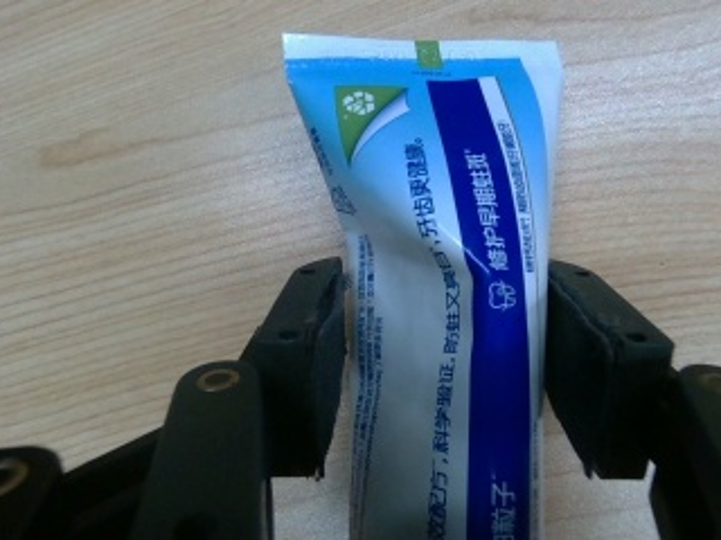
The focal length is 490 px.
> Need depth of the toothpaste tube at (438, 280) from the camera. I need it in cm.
~8.8 centimetres
